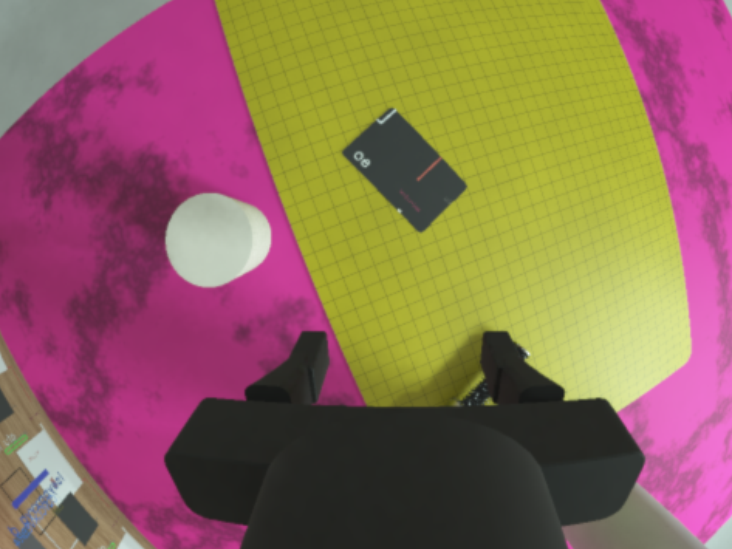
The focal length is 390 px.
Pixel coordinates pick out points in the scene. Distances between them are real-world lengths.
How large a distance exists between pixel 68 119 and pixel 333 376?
1.046 feet

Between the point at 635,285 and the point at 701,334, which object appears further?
the point at 701,334

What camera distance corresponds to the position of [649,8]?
0.964ft

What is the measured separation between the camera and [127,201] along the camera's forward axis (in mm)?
271

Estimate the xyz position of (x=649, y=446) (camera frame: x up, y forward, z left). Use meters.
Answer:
(-0.204, 0.353, -0.336)

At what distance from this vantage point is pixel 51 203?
262 mm

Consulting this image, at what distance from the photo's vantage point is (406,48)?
0.912 feet

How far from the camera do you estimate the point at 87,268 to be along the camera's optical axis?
0.272 meters

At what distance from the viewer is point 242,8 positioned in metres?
0.261

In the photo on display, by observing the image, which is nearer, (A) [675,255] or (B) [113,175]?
(B) [113,175]

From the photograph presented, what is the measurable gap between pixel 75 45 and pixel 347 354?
1.326m

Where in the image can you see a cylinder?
(215, 238)

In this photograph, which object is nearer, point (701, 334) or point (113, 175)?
point (113, 175)

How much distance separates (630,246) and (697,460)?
1.198ft

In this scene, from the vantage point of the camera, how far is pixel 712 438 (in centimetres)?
37.1

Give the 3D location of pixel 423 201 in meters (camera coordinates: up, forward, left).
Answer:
(0.055, 0.292, -0.043)

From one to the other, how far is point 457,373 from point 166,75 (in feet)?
1.122

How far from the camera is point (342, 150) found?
11.10 inches

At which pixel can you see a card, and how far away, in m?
(404,169), 0.288 m
